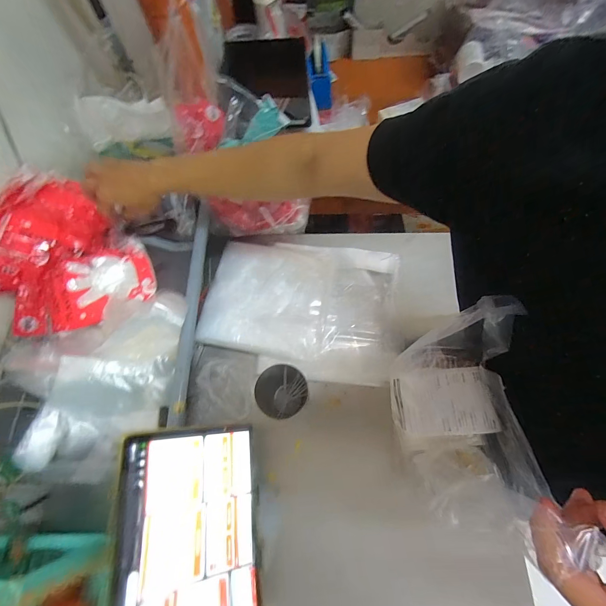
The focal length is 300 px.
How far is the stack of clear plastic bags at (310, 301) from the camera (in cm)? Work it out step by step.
Opposite edges: (207, 294), (393, 312)
Physical size: about 34.2 cm
Size in pixels = sqrt((393 - 207)^2 + (312 - 294)^2) = 187 px
Depth = focal length * physical size / size in pixels = 300 * 34.2 / 187 = 54.9 cm
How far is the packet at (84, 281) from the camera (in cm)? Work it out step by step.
Opposite edges: (12, 321), (155, 272)
Physical size: about 24.3 cm
Size in pixels = sqrt((155 - 12)^2 + (321 - 272)^2) = 151 px
Depth = focal length * physical size / size in pixels = 300 * 24.3 / 151 = 48.3 cm
